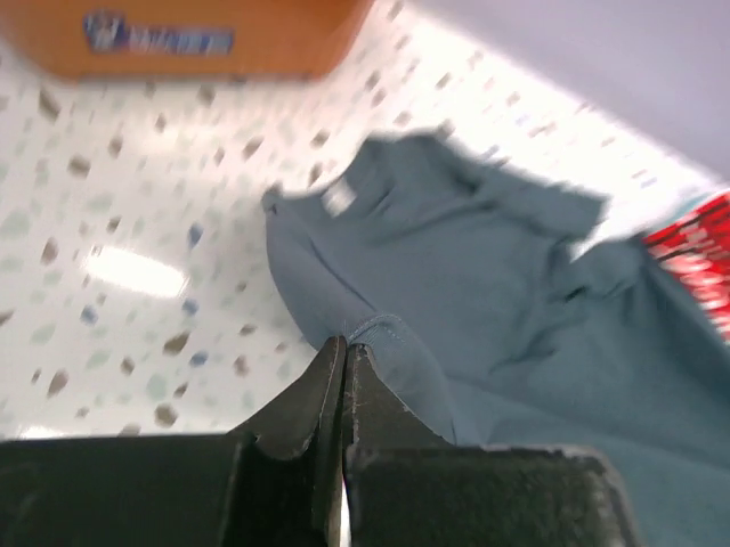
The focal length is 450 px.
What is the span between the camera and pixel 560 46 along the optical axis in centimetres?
63.5

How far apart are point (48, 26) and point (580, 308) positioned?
62.3cm

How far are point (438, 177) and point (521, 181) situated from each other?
0.396 ft

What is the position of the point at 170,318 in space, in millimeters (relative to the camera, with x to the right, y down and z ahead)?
(-194, 40, 426)

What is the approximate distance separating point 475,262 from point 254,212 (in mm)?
264

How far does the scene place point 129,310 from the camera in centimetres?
41.5

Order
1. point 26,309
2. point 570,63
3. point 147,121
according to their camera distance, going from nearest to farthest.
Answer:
point 26,309 < point 147,121 < point 570,63

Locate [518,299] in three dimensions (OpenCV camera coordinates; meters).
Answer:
(0.181, 0.027, 0.549)

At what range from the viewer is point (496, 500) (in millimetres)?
31

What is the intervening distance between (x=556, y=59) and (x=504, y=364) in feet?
1.514

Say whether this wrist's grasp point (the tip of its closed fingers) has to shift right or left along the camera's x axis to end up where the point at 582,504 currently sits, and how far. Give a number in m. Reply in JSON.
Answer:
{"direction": "right", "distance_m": 0.023}

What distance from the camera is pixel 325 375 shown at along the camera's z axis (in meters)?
0.108

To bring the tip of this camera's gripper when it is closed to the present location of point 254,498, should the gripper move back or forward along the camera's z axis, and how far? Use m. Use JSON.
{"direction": "back", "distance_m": 0.107}

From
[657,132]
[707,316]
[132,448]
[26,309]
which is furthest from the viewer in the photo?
[657,132]

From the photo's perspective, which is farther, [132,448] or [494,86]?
[494,86]

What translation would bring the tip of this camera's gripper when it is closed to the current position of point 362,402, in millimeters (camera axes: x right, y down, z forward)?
(6, 1, -57)

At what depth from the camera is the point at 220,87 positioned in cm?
48.8

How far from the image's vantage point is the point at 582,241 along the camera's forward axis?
0.603 m

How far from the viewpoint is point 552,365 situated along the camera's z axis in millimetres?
532

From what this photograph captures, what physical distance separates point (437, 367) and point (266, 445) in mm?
428

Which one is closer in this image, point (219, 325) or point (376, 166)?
point (219, 325)

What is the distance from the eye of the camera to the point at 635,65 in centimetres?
63.4

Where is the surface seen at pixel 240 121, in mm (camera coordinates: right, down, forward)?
(-146, -172, 488)

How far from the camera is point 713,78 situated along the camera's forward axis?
2.050 feet

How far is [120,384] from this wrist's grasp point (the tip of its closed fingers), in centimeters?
34.3

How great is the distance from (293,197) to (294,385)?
1.345ft

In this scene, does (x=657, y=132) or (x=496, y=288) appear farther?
(x=657, y=132)
